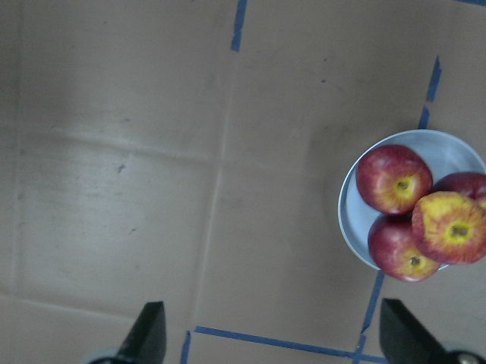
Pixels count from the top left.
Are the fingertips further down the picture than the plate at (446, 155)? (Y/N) Y
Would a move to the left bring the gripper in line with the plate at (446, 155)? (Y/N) N
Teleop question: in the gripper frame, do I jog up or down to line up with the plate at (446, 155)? up
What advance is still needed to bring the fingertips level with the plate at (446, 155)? 0.275 m
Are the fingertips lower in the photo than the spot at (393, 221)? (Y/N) Y
